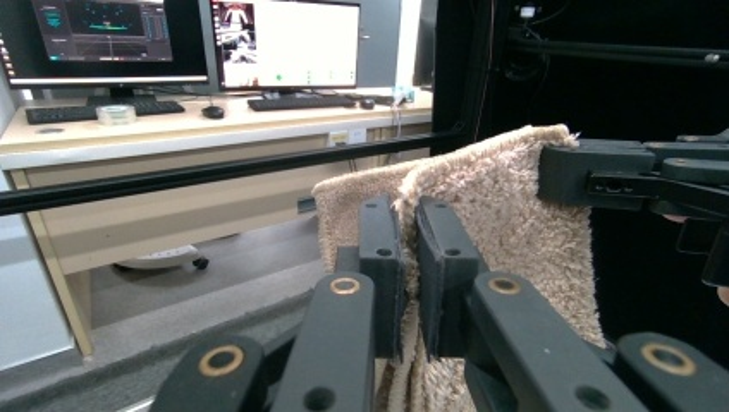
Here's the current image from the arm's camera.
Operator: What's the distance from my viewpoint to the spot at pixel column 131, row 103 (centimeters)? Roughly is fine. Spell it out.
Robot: One hundred thirty-one centimetres.
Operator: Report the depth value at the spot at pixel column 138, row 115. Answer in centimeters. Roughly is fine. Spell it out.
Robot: One hundred twenty centimetres.
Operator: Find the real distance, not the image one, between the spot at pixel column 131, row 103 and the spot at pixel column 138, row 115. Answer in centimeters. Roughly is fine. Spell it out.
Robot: Sixteen centimetres.
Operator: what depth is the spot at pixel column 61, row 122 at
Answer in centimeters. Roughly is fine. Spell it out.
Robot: One hundred eight centimetres.
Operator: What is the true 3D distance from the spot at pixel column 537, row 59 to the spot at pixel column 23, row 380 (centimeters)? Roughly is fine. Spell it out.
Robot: One hundred ninety-one centimetres.
